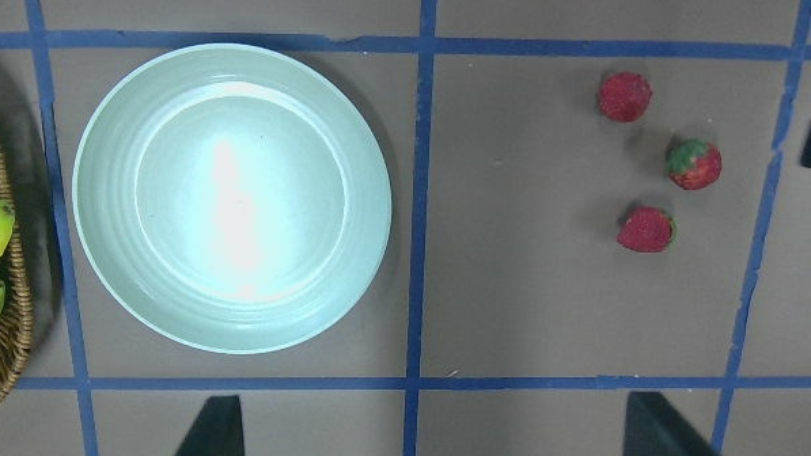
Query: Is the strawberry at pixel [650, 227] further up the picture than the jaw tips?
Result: Yes.
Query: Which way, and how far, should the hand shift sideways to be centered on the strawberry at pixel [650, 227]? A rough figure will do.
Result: For the strawberry at pixel [650, 227]: 15 cm to the right.
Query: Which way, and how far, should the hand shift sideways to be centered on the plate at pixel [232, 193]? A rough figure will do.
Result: For the plate at pixel [232, 193]: 12 cm to the left.
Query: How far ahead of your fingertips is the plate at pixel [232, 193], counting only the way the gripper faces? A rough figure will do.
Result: 26 cm forward.
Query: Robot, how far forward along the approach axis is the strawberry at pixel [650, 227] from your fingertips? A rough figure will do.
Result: 26 cm.
